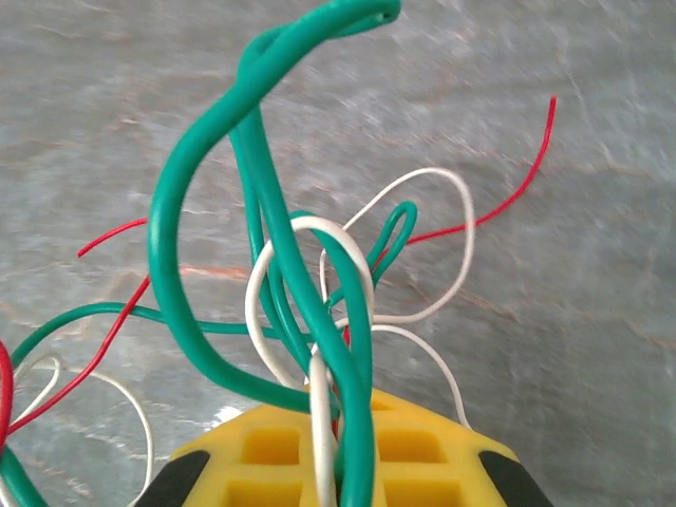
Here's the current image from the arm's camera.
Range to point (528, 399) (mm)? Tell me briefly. In this image, the depth of point (528, 399) is roughly 134 mm.
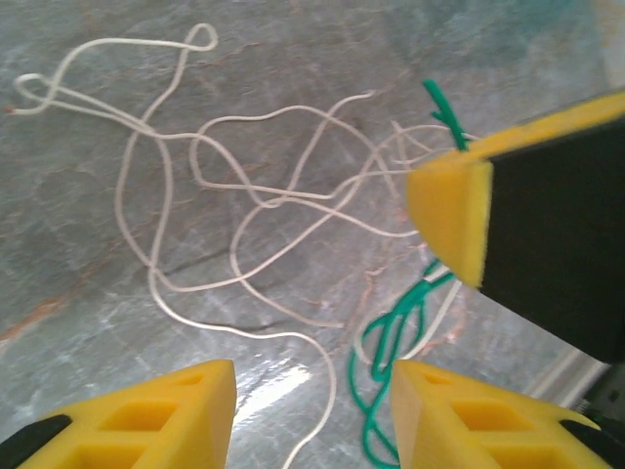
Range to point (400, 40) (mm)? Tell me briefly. In this image, the depth of point (400, 40) is roughly 254 mm.
